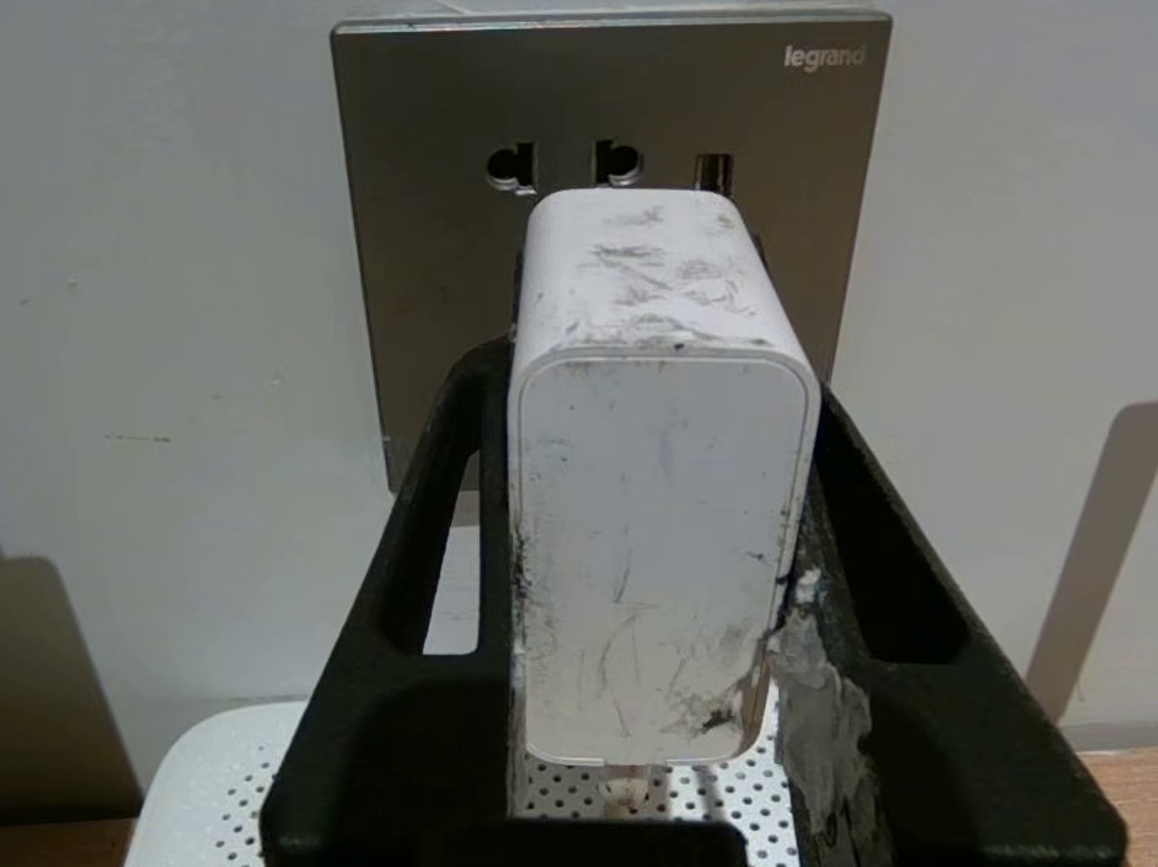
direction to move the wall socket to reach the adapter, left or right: right
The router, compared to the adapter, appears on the left side in the image.
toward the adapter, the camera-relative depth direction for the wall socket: closer
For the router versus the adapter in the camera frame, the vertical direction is down.
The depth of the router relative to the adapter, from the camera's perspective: farther.
